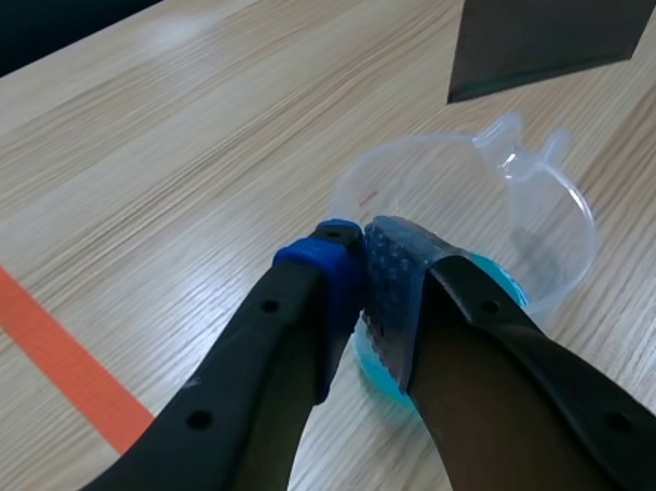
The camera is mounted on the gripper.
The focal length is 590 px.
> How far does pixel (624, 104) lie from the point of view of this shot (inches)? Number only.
15.5
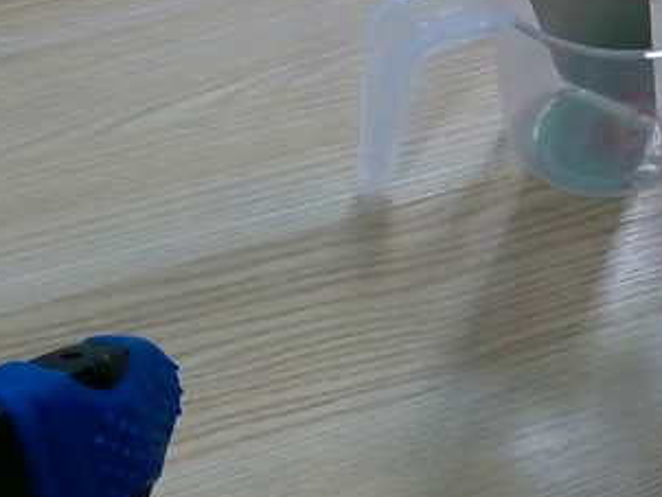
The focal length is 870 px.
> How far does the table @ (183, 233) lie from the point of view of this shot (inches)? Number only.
13.7
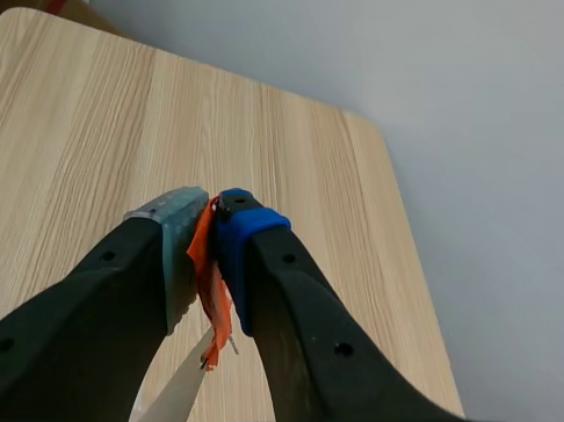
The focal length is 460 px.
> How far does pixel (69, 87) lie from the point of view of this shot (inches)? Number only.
21.1
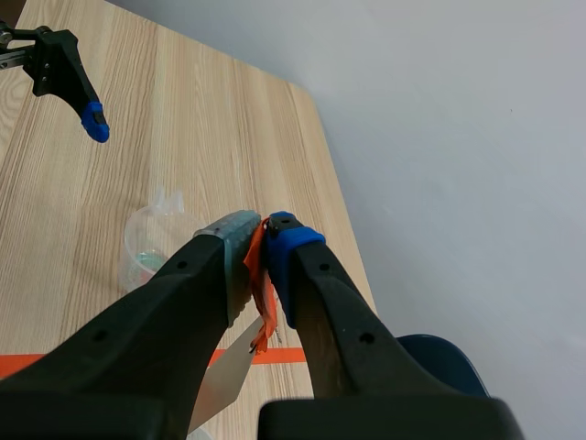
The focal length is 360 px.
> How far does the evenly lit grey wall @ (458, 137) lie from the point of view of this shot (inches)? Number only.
34.3
